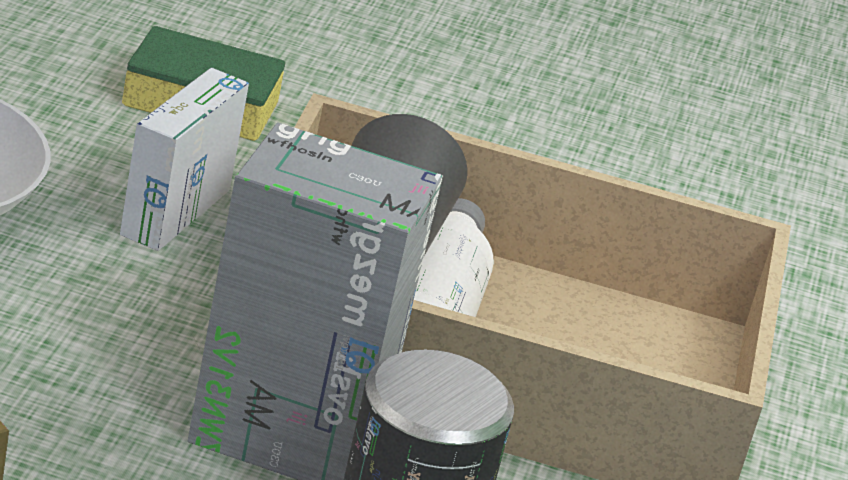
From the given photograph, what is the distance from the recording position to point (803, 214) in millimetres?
1630

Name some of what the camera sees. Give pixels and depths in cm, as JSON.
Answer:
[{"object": "sponge", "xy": [189, 59], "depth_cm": 157.8}]

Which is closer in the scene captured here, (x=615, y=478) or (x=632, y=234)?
(x=615, y=478)

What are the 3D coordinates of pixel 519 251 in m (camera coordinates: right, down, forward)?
(0.059, 0.007, 1.499)

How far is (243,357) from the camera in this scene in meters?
1.255

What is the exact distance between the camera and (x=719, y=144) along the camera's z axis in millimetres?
1691

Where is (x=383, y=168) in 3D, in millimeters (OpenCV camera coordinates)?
(-21, -36, 1238)

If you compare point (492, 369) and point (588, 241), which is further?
point (588, 241)

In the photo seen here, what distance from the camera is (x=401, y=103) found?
5.417ft

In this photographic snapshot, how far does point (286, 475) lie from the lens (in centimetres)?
128.4

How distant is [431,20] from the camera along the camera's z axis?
176.4cm

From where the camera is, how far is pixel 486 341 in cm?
130.7

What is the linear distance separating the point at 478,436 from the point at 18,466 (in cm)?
25.0

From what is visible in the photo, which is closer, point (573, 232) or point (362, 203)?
point (362, 203)

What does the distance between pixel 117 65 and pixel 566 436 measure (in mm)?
464

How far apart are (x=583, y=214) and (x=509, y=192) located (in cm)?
4.7

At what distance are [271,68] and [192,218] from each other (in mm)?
159

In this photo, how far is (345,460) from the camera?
1.268 metres
